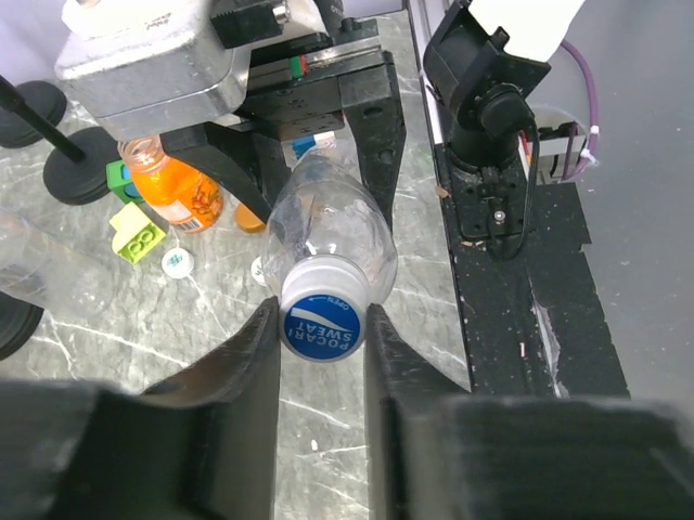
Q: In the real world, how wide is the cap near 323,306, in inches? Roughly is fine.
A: Roughly 1 inch.
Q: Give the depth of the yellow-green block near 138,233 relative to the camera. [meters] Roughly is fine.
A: Roughly 0.44 meters.
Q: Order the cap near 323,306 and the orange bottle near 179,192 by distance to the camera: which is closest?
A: The cap.
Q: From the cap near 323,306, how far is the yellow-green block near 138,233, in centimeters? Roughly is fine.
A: Roughly 38 centimeters.
